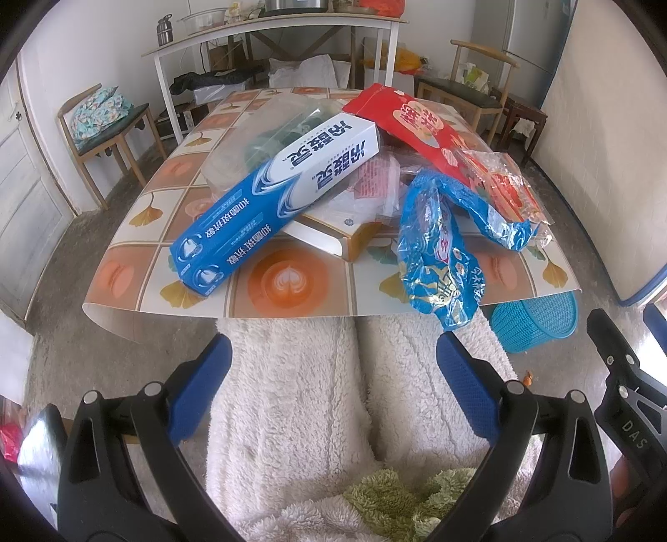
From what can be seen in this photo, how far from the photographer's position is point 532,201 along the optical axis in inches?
11.28

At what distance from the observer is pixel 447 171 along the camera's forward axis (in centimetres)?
23.5

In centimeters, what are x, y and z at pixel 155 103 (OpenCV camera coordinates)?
(-134.2, -121.0, 126.4)

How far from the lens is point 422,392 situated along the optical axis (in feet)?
0.647

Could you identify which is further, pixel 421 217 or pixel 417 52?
pixel 417 52

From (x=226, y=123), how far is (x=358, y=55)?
1762mm

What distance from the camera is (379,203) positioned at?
0.648ft

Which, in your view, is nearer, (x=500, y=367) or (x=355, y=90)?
(x=500, y=367)

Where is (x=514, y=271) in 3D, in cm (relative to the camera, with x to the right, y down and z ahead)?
(18.8, 0.6, 22.0)

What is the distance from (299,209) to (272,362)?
12.5 centimetres

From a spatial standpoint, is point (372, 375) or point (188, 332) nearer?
point (372, 375)

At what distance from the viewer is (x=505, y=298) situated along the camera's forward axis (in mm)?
204

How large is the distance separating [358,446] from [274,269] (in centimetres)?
17.0

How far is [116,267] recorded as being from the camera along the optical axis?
0.207 metres

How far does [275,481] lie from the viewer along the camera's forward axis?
0.134 metres

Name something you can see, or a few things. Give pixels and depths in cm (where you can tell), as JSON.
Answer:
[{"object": "crumpled blue wrapper", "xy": [438, 254]}, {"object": "tiled-pattern table", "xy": [288, 298], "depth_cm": 20.1}, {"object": "red bag", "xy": [413, 125], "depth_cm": 24.4}, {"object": "small open carton", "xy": [338, 234], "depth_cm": 20.3}, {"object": "blue mesh bin", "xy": [538, 321]}]

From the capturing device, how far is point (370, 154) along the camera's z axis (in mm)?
219

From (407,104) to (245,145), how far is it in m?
0.204
